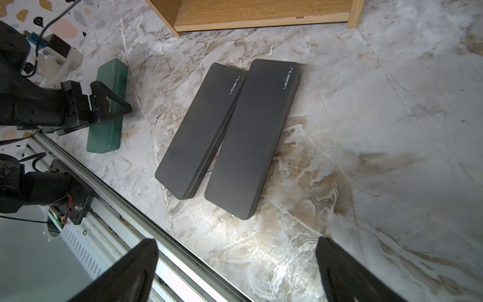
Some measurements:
To line the gripper up with the green case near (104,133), it needs to move 0.275 meters to the left.
Ignoring sideways offset, the green case is ahead of the fingertips along the gripper's axis by 0.258 meters.
